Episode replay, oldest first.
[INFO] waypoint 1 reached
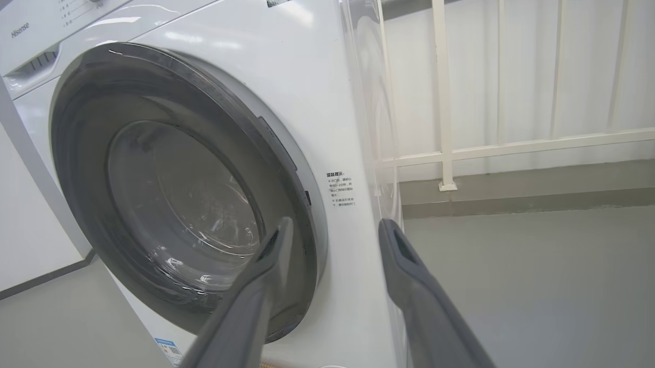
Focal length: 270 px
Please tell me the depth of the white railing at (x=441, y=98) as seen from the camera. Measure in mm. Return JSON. {"answer_mm": 945}
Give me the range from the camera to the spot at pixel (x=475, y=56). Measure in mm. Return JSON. {"answer_mm": 901}
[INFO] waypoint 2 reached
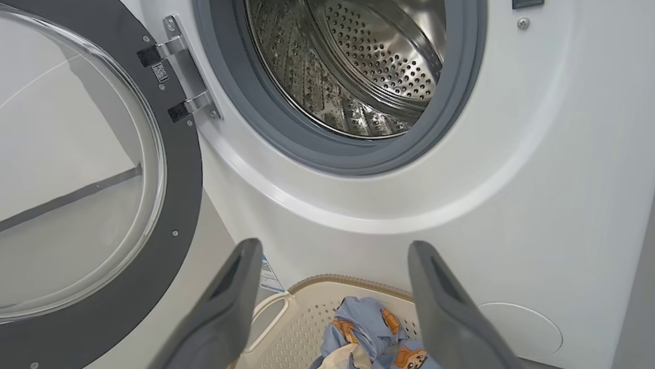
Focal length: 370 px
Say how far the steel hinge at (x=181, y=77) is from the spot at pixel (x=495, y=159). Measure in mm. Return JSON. {"answer_mm": 384}
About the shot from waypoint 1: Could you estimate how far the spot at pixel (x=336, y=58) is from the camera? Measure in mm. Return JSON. {"answer_mm": 260}
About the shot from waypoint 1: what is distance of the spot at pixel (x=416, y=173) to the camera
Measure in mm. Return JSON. {"answer_mm": 1144}
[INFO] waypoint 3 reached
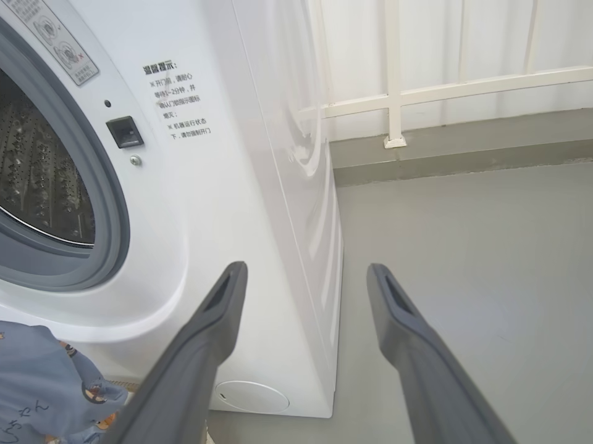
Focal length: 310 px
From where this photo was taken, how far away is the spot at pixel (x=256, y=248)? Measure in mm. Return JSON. {"answer_mm": 247}
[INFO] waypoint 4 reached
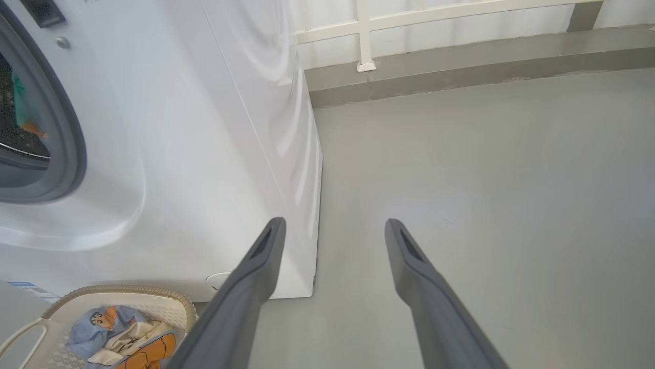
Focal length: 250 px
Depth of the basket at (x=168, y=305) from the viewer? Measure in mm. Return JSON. {"answer_mm": 361}
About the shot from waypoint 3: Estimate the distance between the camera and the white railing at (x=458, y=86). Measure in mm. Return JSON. {"answer_mm": 852}
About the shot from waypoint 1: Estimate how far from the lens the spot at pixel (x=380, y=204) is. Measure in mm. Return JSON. {"answer_mm": 364}
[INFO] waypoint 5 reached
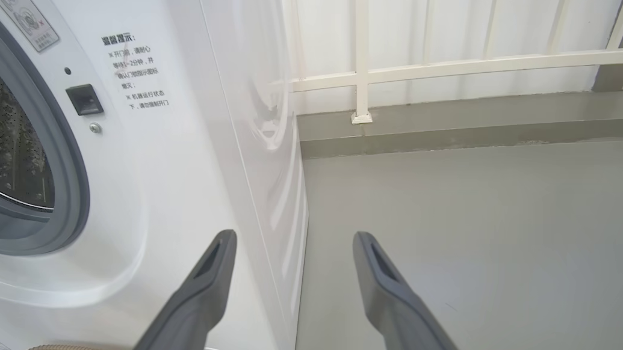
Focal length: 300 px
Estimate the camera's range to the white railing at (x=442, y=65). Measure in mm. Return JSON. {"answer_mm": 926}
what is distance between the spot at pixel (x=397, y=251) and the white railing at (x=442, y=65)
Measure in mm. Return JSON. {"answer_mm": 598}
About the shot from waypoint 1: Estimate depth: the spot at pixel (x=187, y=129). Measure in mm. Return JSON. {"answer_mm": 314}
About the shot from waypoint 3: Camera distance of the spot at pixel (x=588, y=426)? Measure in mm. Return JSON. {"answer_mm": 366}
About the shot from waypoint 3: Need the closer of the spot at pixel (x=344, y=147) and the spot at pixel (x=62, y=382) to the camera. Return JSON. {"answer": "spot at pixel (x=62, y=382)"}
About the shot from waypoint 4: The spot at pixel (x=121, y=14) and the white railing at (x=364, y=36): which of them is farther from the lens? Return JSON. {"answer": "white railing at (x=364, y=36)"}
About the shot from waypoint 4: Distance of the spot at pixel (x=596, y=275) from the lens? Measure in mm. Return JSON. {"answer_mm": 375}
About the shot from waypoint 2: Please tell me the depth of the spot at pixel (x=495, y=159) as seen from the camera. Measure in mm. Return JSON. {"answer_mm": 349}
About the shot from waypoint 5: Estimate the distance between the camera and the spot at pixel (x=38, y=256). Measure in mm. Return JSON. {"answer_mm": 320}
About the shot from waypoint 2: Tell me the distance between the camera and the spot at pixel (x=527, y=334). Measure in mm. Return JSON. {"answer_mm": 439}
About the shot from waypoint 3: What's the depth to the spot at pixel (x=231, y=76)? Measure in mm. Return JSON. {"answer_mm": 182}
